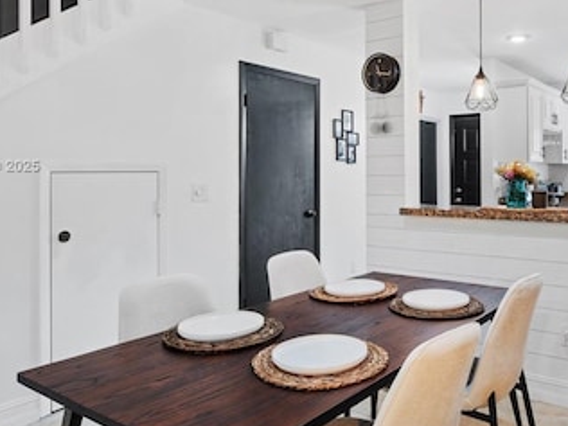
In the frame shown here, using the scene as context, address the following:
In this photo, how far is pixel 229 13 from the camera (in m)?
3.82

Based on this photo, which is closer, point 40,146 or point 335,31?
point 40,146

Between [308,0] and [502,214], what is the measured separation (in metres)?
1.86

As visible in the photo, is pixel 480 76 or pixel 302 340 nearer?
pixel 302 340

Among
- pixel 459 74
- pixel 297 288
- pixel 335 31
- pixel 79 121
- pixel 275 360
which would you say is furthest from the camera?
pixel 459 74

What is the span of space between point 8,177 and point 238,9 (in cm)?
176

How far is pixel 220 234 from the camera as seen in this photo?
397cm

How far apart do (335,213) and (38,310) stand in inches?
97.5

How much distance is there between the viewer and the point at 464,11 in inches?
138

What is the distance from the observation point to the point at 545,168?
6.07 meters

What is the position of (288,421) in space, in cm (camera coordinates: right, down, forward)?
(2, 46, 125)

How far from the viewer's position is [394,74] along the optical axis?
132 inches

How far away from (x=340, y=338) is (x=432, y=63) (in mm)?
4095

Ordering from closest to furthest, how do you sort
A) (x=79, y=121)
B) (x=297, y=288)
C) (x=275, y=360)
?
(x=275, y=360)
(x=297, y=288)
(x=79, y=121)

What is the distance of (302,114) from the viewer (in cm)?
449

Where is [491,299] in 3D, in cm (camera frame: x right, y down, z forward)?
(89, 37, 218)

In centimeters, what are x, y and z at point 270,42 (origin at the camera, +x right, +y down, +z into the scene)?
(-9, -133, 413)

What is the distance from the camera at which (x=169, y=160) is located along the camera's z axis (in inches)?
144

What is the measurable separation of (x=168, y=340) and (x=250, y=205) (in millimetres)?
2368

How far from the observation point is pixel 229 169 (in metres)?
3.99

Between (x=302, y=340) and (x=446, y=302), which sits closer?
(x=302, y=340)

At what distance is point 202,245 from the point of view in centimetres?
386

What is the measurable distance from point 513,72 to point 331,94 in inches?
84.0
